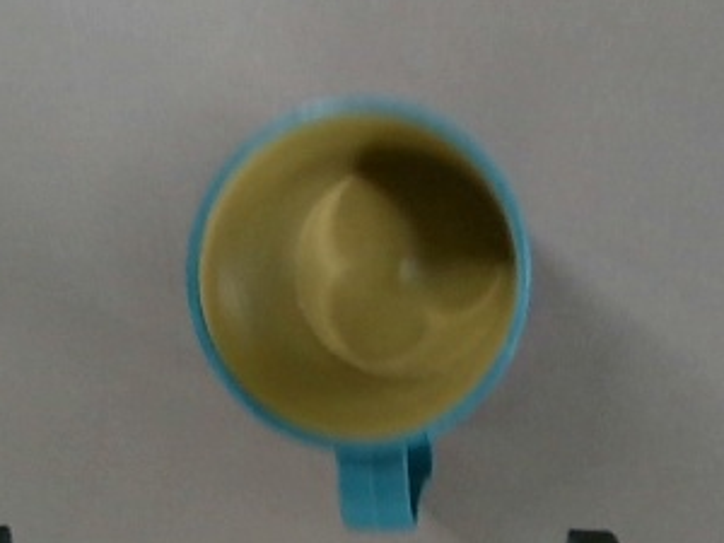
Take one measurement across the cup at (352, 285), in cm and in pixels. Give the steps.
Real size ~ 8.3 cm
Edges: (270, 427), (448, 122)
Size in pixels = sqrt((448 - 270)**2 + (427 - 122)**2) = 353 px
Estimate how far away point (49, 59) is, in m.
0.341
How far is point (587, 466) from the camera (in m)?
0.302
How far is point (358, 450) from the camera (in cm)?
22.0
